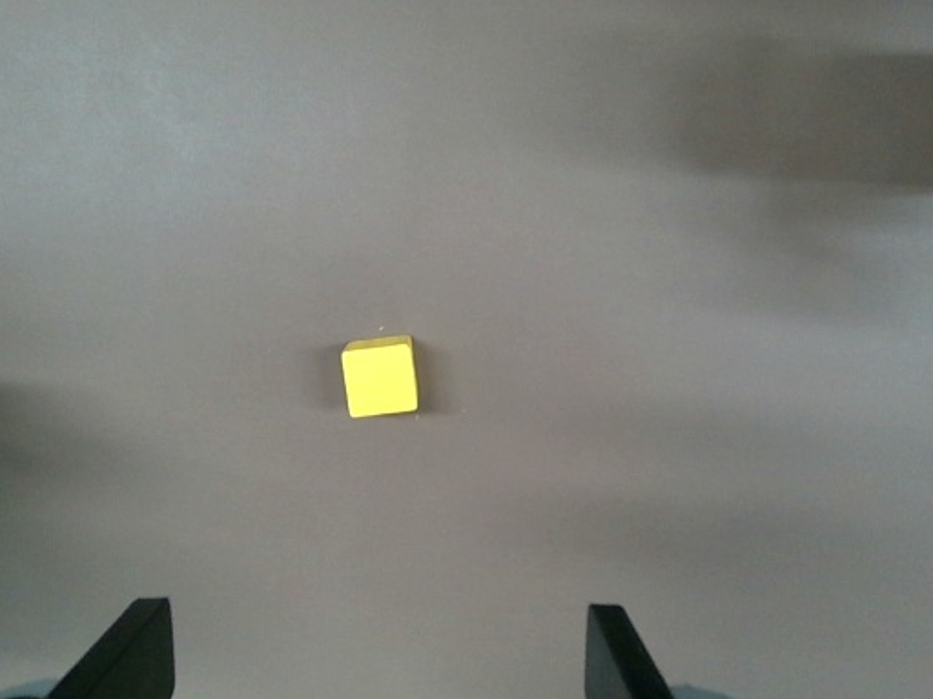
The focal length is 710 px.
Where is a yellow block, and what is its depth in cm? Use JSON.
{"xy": [378, 363], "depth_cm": 50.5}
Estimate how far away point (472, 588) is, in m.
0.59
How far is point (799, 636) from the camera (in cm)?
59.0
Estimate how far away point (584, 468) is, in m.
0.57
